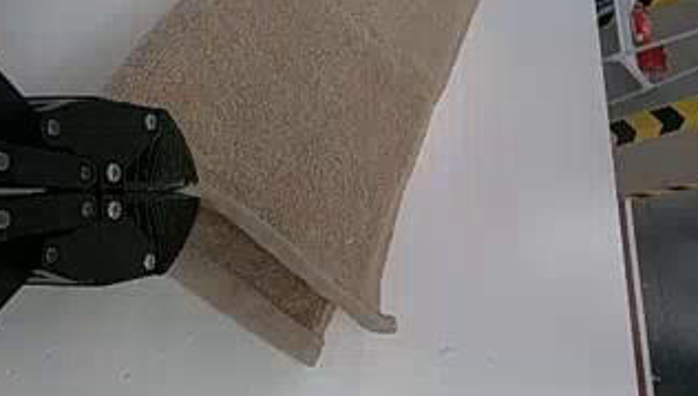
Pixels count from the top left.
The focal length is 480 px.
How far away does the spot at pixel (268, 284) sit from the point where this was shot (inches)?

9.5

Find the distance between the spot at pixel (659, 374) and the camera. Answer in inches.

105.5

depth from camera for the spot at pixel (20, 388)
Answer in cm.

17.1

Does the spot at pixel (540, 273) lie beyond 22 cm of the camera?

yep

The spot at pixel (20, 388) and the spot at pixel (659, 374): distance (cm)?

326.7

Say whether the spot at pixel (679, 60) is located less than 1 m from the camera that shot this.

nope

